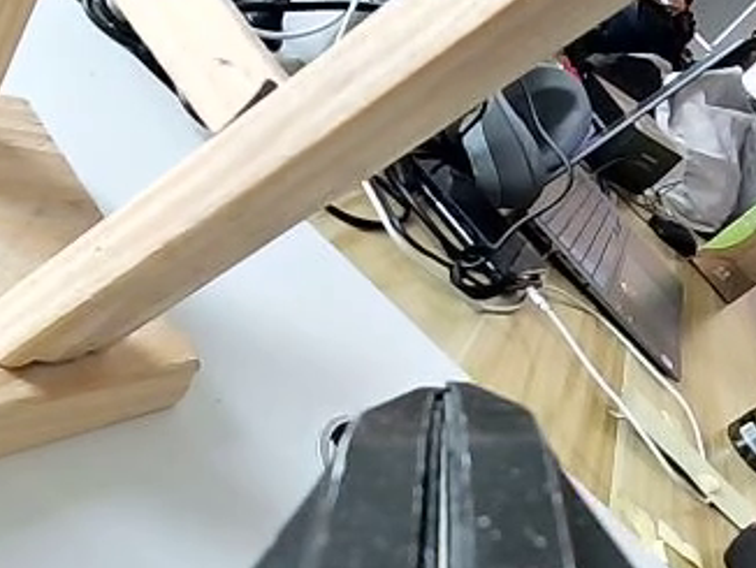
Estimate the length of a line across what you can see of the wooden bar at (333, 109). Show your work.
True size ≈ 2.5 cm
Edges: (306, 68), (375, 170)
Size in pixels = √((375 - 306)² + (170 - 68)²) = 123 px
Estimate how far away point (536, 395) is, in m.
0.498
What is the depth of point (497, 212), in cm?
62.6
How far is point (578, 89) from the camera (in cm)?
71.0
